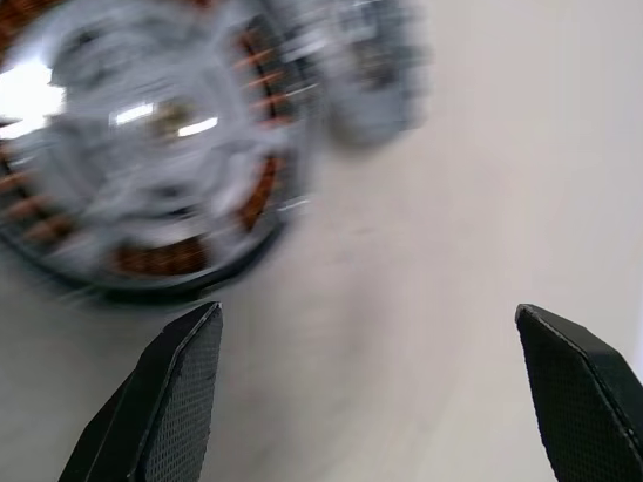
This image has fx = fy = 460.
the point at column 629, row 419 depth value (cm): 6
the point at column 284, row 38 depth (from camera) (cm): 12
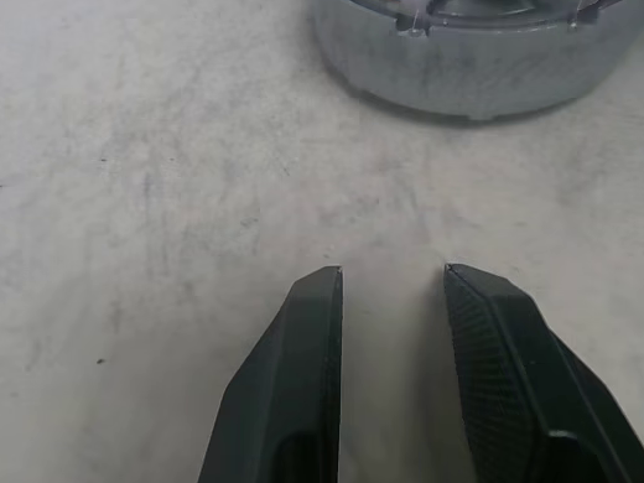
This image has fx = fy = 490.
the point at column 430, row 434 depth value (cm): 7
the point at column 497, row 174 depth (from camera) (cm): 10
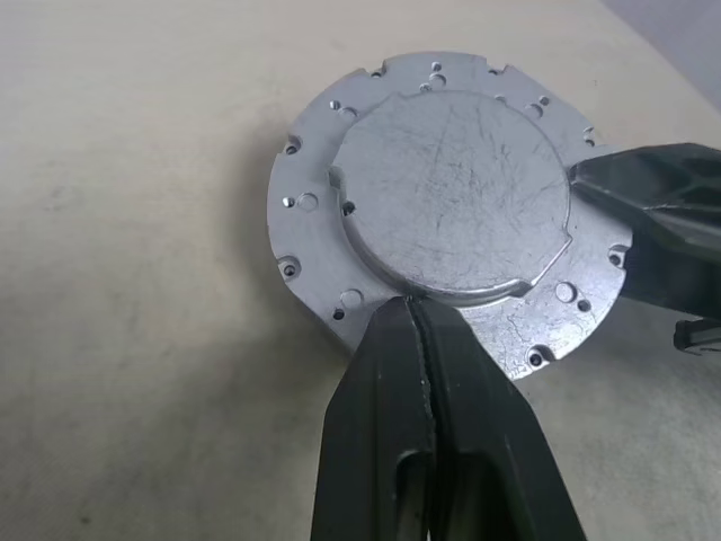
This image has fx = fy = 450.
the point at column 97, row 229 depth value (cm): 12
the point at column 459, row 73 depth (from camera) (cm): 13
